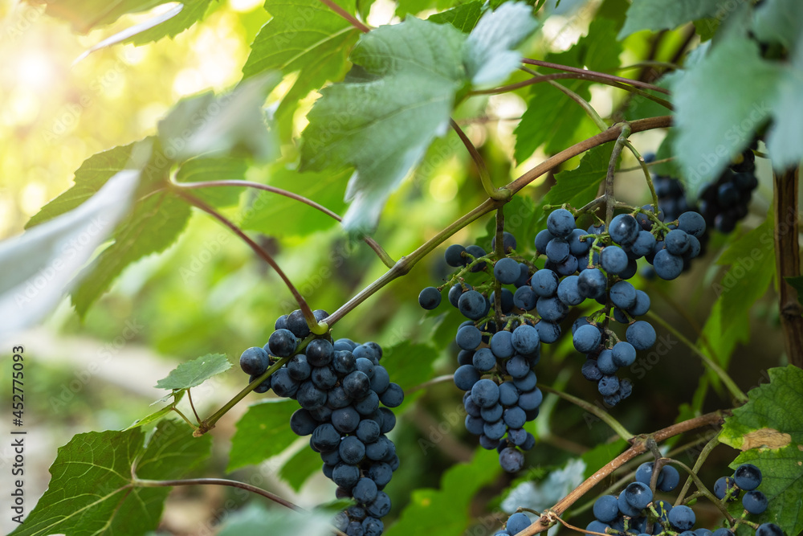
How far is it from pixel (741, 189) over to the green leaf near (385, 111) (mm)? Format: JSON
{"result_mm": 333}
Which has the larger distance to the camera, pixel (783, 10) or the leaf stem near (291, 196)? Format: JSON
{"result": "leaf stem near (291, 196)"}
Estimate the distance between the camera and the green leaf near (385, 111). Answer in mm. Format: JSON
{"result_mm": 338}
Find out if the bunch of grapes near (548, 309) is farther than 600 mm from the camera
Format: JSON
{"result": false}
Determine the distance from pixel (74, 230) to the bunch of grapes near (548, 309). Answer in mm. Format: JSON
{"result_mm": 236}
